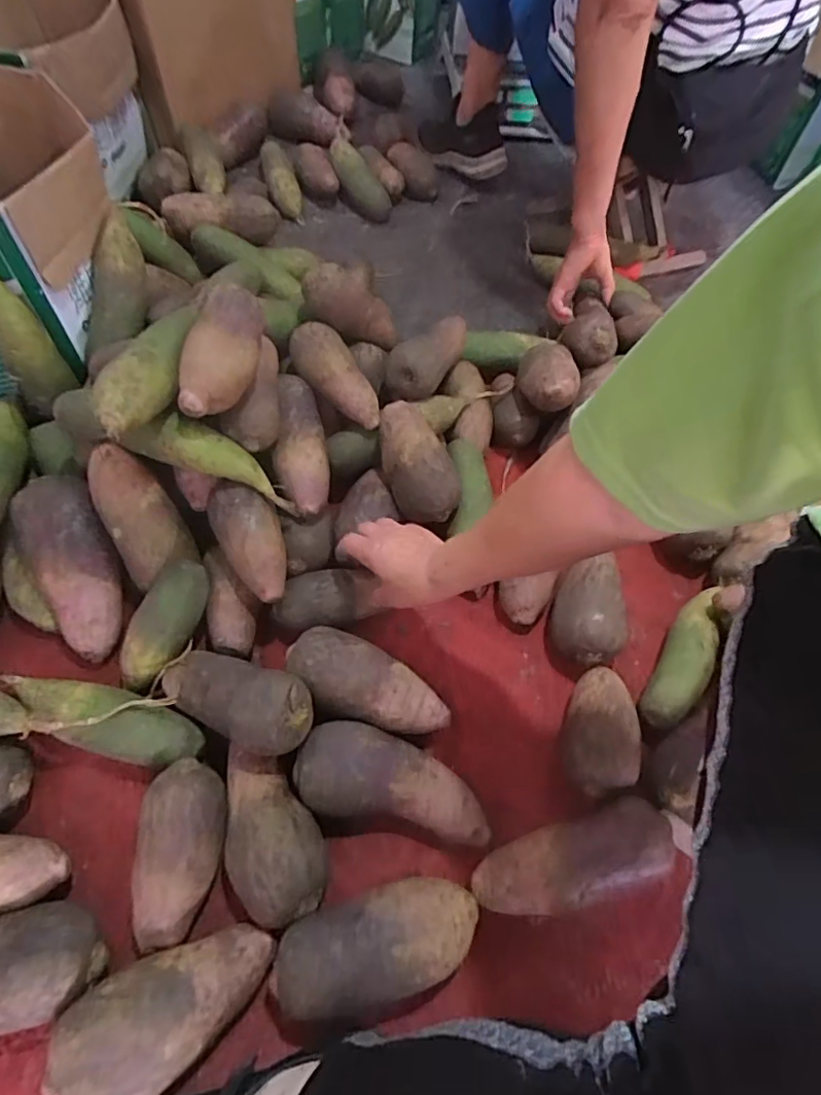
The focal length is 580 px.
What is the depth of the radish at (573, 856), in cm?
50.4
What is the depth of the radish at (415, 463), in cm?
66.0
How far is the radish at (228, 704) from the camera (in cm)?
51.9
